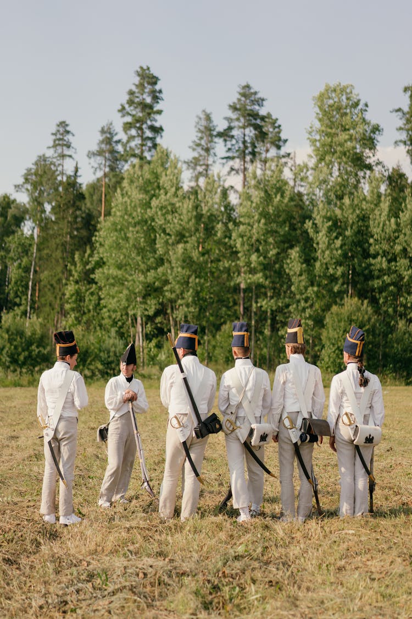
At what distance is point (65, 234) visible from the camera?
48.8 metres

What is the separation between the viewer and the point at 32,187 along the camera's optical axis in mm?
49781

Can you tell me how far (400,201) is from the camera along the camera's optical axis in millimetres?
40656

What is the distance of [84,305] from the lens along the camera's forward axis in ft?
156

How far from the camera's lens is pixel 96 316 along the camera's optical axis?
46688 millimetres

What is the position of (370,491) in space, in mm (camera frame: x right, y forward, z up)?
(2141, 8078, -2359)

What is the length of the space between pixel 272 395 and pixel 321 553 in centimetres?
217

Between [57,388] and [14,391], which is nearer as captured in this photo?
[57,388]

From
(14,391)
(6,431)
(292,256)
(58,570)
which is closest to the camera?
(58,570)

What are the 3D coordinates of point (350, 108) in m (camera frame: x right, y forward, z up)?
(10.04, 43.03, 13.90)

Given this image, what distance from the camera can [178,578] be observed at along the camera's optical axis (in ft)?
19.0

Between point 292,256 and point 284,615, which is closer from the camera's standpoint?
point 284,615

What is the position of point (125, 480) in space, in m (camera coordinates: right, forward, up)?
(-1.15, 8.85, -2.43)

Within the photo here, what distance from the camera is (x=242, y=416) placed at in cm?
779

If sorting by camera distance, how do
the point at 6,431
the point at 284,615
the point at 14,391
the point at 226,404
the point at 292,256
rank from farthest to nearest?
the point at 292,256, the point at 14,391, the point at 6,431, the point at 226,404, the point at 284,615

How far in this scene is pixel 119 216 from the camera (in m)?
41.0

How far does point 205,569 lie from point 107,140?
5268 cm

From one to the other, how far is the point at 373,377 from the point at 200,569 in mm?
3366

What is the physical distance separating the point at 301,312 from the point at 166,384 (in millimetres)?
30499

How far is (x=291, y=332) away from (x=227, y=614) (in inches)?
147

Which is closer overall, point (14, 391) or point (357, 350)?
point (357, 350)

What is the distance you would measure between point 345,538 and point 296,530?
58 cm

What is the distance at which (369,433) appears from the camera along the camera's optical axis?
7.57m
